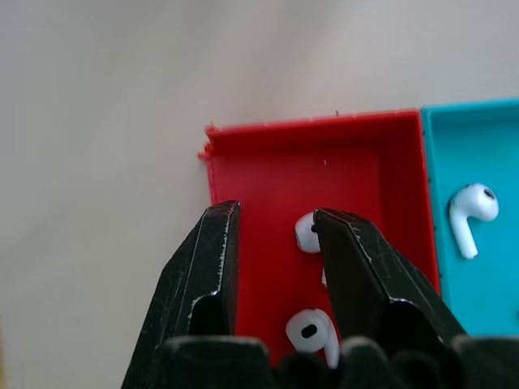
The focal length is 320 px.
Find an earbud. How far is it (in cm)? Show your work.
Pixel: (474, 202)
Endpoints: (456, 241), (485, 186)
Size in the image = √((485 − 456)² + (241 − 186)²) = 62 px
Real size ≈ 2.5 cm
Distance = focal length × real size / size in the image = 320 × 2.5 / 62 = 12.9 cm
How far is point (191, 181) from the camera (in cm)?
13.0
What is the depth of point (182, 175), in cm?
13.0
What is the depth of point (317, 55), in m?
0.14
